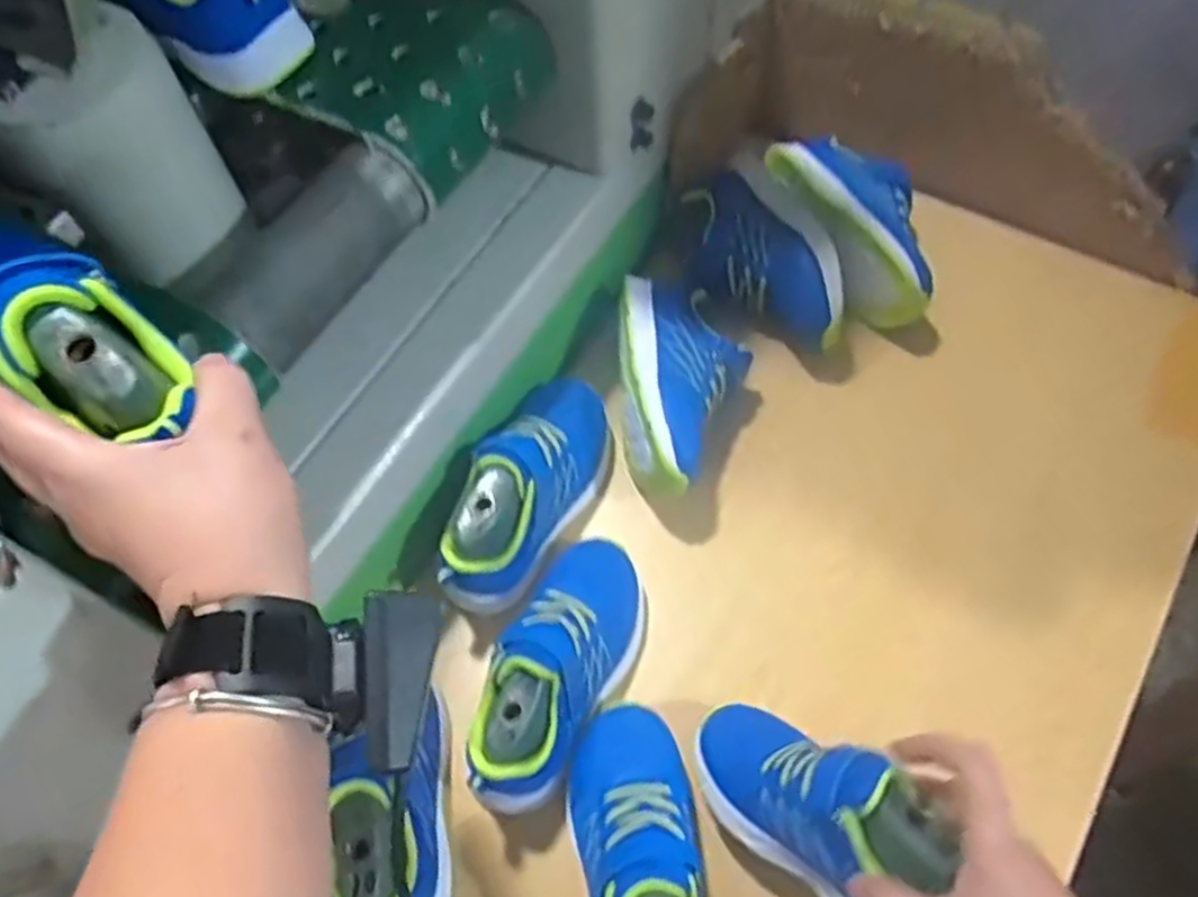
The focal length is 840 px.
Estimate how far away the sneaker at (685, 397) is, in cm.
64.2
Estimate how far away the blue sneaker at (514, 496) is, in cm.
60.2
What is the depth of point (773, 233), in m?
0.643
